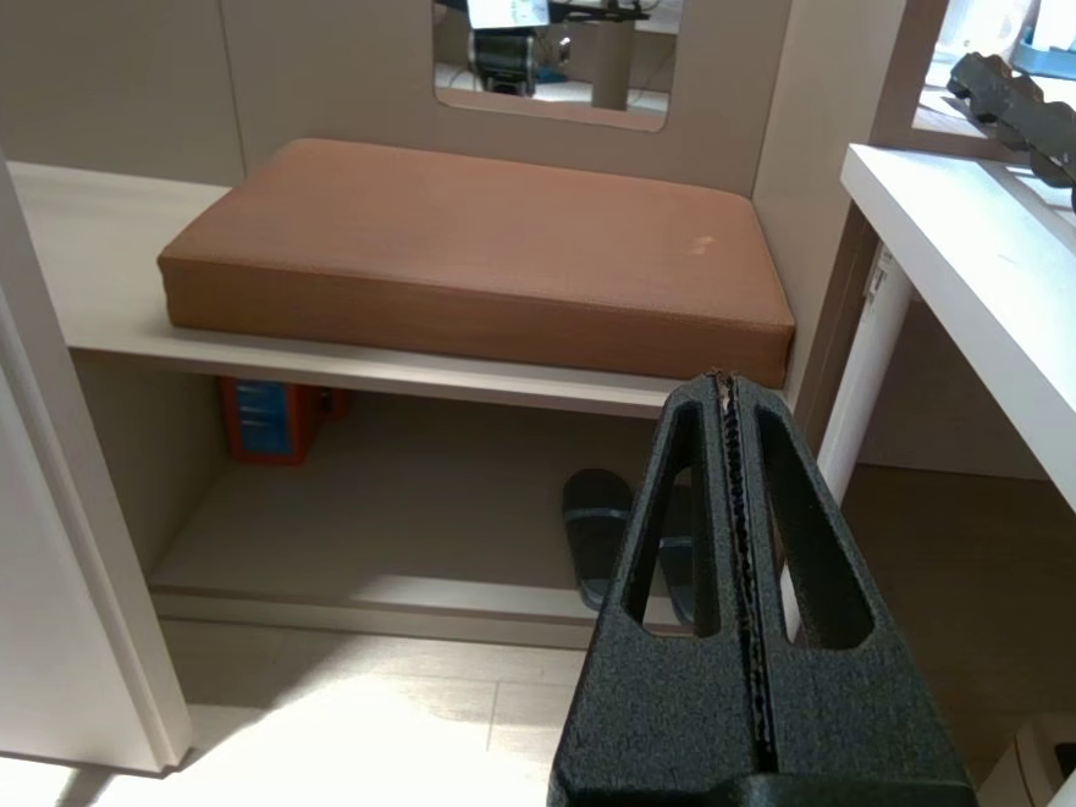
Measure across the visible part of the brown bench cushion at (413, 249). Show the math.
Actual span ≈ 64.6 cm
Edges: (188, 227), (780, 287)
Span in pixels = √((780 − 188)² + (287 − 227)²) = 595 px
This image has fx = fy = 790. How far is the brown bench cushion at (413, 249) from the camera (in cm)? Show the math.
Depth = focal length × actual span ÷ span in pixels = 790 × 64.6 ÷ 595 = 85.8 cm
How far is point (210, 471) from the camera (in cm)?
112.9
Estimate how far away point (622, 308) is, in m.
0.827
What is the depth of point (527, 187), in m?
1.053
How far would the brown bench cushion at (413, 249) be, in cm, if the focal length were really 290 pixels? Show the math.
Depth = focal length × actual span ÷ span in pixels = 290 × 64.6 ÷ 595 = 31.5 cm
